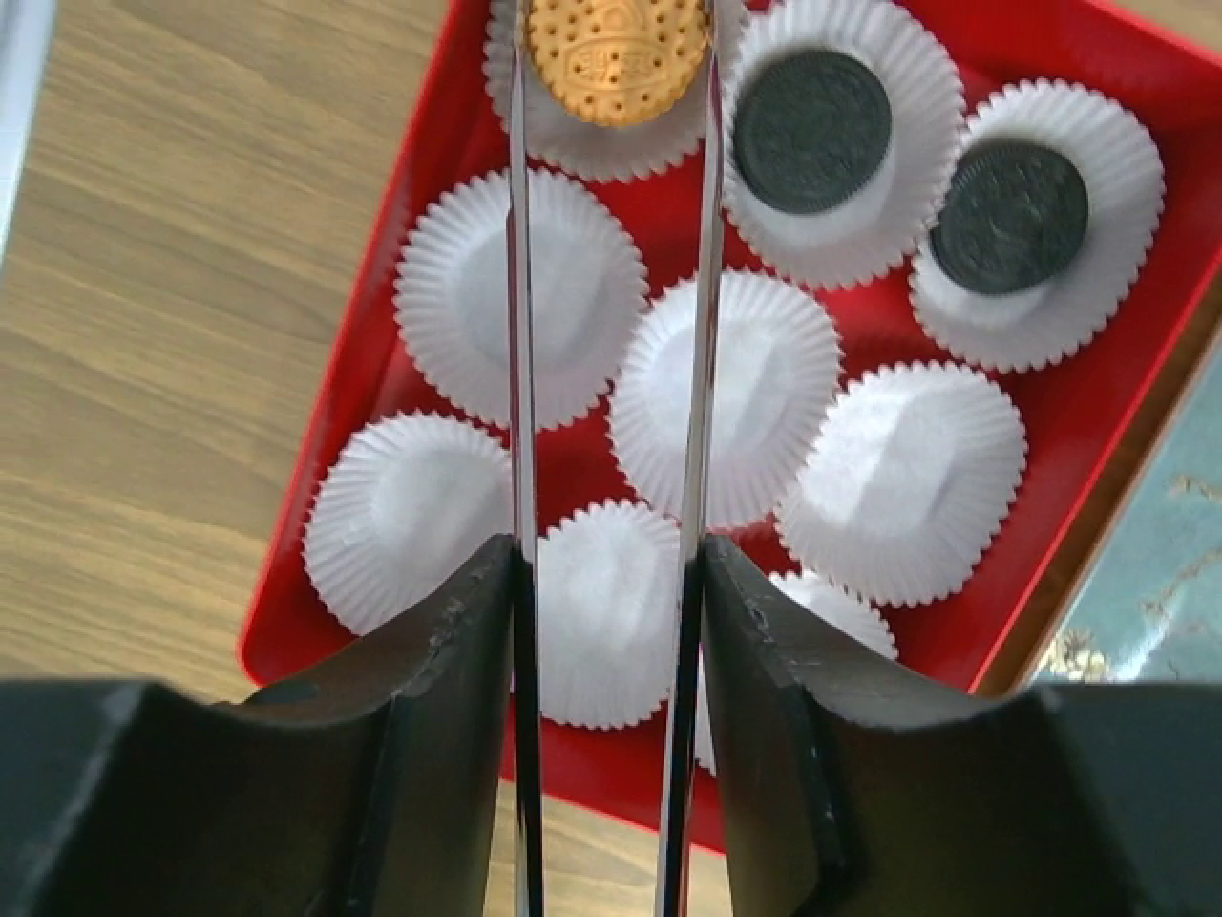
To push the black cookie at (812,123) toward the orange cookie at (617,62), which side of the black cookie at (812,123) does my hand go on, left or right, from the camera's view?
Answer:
right
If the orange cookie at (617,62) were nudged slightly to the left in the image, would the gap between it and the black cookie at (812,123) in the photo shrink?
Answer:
no
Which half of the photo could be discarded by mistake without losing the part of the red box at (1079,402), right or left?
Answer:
left
